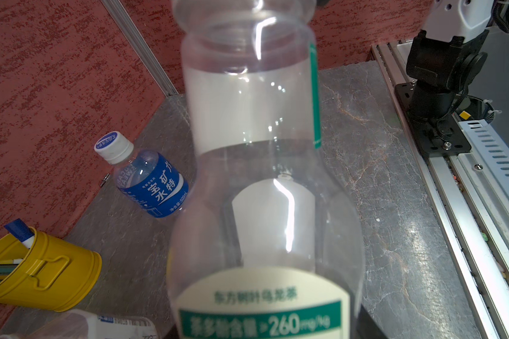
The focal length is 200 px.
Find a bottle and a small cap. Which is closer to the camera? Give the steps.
Bottle: at (148, 179), depth ≈ 24.7 cm
Small cap: at (114, 147), depth ≈ 22.2 cm
Comparison: 22.2 < 24.7
Closer: small cap
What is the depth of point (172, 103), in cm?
70.5
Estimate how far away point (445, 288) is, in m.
0.242
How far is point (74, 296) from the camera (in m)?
0.333
